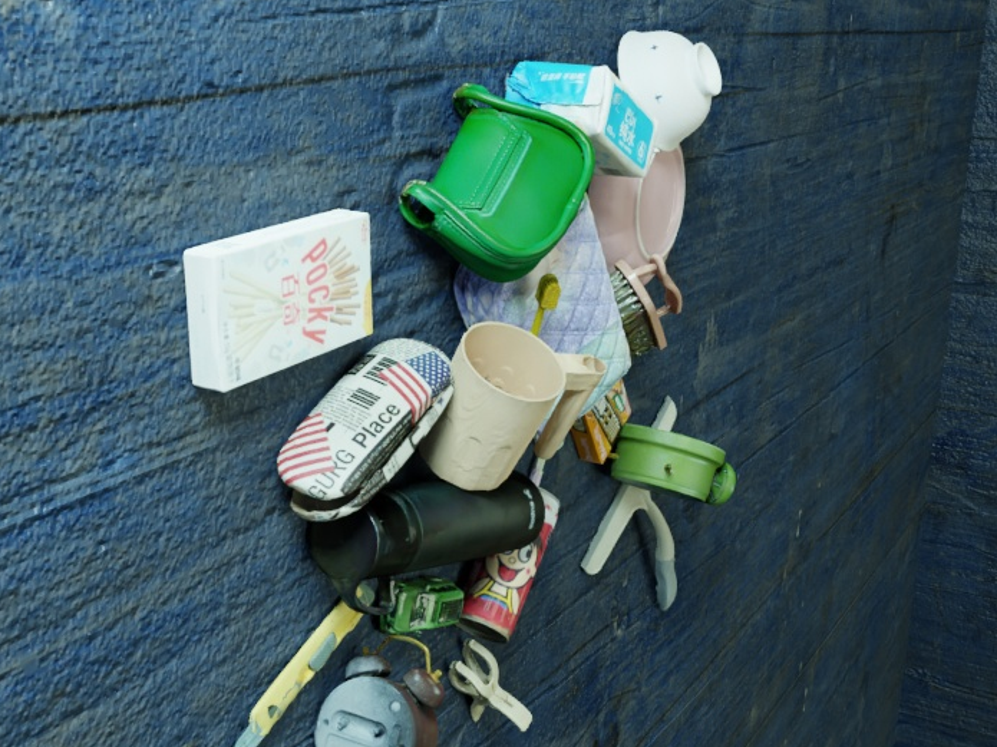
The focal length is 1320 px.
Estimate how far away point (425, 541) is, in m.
0.97
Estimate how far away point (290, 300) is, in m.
0.82
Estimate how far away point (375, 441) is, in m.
0.87
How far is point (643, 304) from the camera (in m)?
1.21
